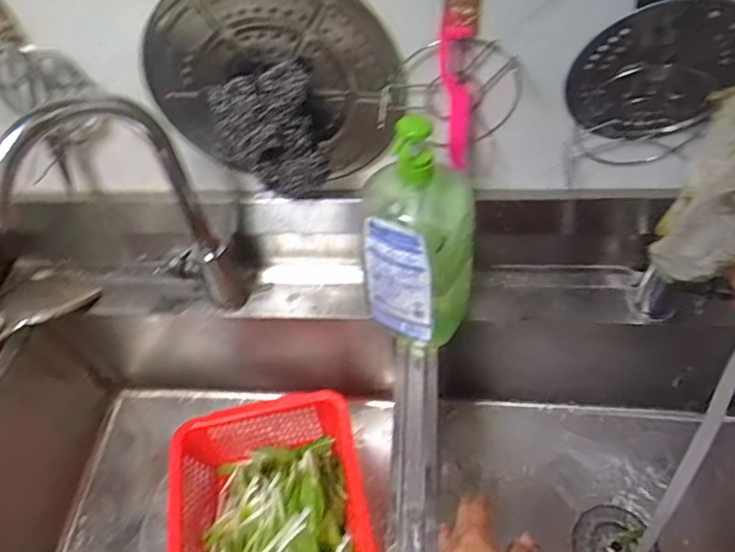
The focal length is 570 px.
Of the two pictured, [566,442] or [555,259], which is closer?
[555,259]

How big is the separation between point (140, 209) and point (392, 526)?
52.9 centimetres

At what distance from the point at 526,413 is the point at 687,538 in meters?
0.257

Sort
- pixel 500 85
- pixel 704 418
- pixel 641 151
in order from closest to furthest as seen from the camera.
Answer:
pixel 500 85 → pixel 641 151 → pixel 704 418

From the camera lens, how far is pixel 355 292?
0.752m

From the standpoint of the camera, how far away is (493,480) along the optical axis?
84.2 centimetres

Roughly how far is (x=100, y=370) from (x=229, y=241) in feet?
1.162

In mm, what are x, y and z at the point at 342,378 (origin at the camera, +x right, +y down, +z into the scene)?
(-40, 164, 919)

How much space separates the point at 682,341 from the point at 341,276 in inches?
17.61

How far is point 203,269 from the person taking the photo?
0.718m

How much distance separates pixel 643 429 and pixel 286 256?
0.585 m

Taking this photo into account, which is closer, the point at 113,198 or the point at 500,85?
the point at 500,85

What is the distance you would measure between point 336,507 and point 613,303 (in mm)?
448

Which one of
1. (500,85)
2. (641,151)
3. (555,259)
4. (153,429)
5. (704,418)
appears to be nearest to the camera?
(500,85)

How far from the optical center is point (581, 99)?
0.569 m

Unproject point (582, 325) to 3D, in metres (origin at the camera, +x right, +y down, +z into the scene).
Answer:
(0.267, 0.062, 0.712)

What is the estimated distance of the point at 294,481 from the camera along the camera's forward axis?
2.543 ft

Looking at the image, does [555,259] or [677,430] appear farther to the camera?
[677,430]

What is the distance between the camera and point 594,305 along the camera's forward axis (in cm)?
70.9

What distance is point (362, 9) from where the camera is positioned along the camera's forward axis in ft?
1.709

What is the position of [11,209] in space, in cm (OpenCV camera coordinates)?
(-31.7, -5.9, 50.9)

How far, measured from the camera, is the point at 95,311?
78.9 centimetres

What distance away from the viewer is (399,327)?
0.677m
